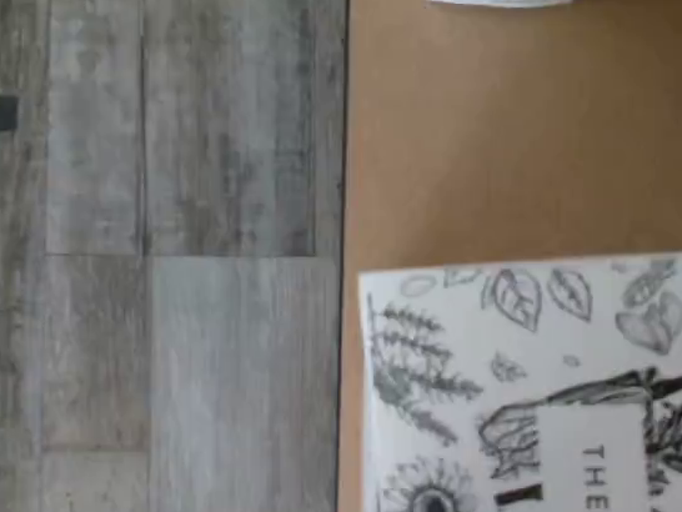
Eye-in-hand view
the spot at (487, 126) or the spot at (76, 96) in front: The spot at (487, 126).
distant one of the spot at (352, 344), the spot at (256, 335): The spot at (256, 335).
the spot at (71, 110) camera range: 0.38m.
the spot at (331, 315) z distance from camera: 0.38m.
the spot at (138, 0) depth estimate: 0.39m.
